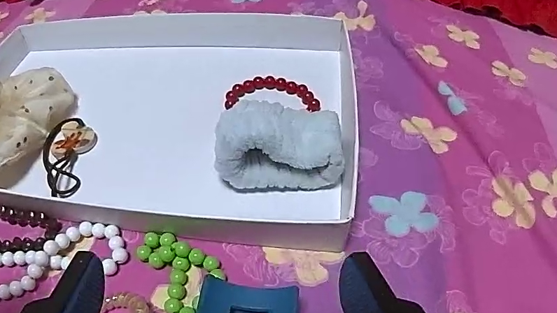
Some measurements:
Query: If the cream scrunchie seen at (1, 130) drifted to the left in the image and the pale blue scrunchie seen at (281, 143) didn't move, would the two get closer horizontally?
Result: no
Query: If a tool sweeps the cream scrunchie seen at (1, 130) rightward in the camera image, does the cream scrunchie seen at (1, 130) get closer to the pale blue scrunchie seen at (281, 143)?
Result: yes
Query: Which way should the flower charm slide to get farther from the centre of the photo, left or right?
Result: left
